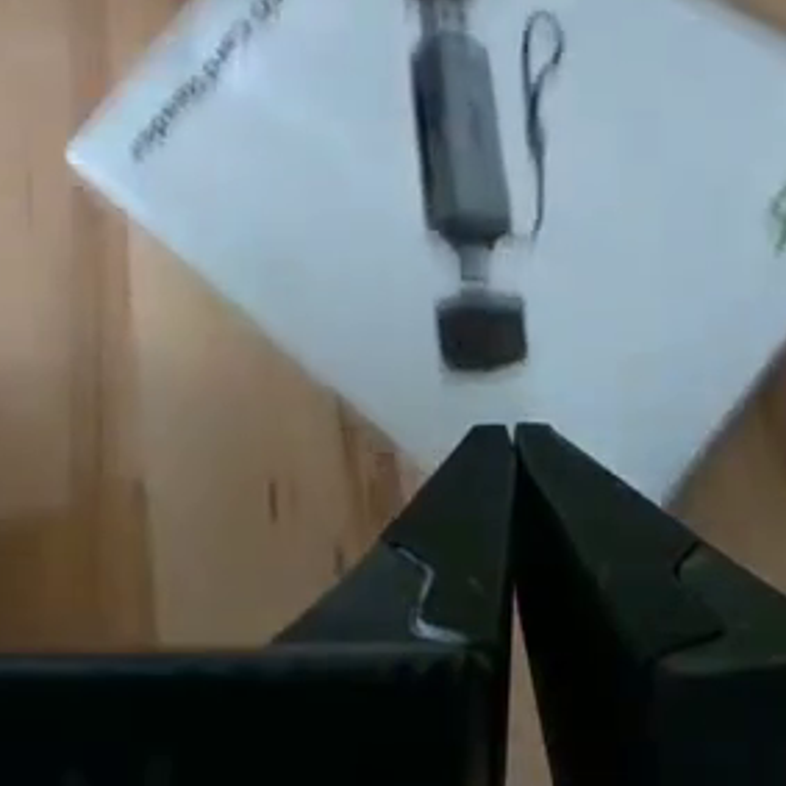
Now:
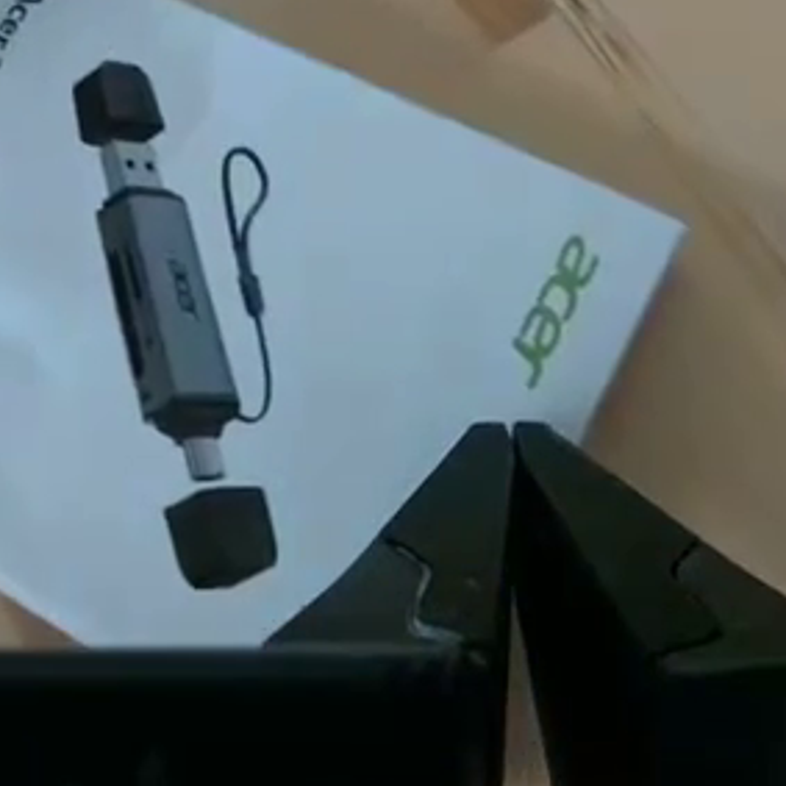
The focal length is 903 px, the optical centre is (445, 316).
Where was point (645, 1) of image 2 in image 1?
out of view
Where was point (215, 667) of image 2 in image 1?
on the gripper
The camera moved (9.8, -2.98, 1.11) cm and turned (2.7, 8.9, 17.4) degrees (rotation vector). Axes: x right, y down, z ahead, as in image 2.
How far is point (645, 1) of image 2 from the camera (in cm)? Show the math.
In image 1: out of view, so can't triangulate
Depth ≈ 14.4 cm
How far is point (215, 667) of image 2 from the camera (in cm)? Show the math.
In image 1: it moves with the camera, so can't triangulate
Depth ≈ 3.4 cm
